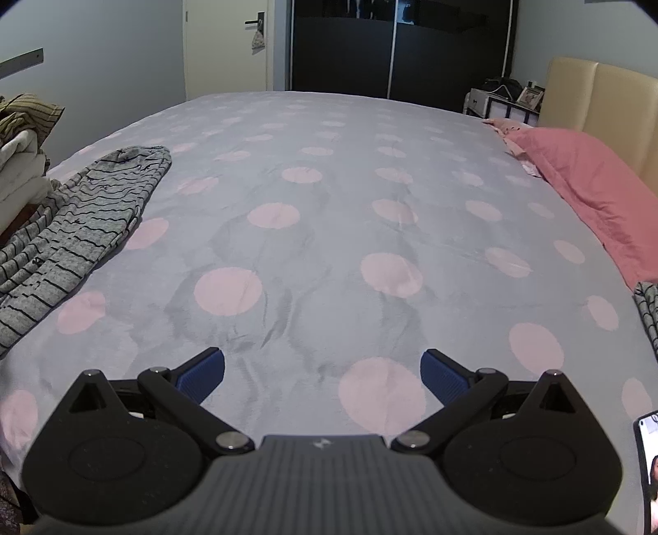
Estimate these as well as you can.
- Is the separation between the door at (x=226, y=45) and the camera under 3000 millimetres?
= yes
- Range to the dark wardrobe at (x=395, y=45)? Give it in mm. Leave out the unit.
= 1726
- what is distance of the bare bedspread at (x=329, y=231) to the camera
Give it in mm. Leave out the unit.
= 401
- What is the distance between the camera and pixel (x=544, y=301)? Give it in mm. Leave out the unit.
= 321
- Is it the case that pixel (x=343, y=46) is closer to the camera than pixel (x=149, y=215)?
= no
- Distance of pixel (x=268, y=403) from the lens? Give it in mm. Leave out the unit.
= 223
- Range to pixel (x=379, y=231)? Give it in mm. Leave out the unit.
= 408
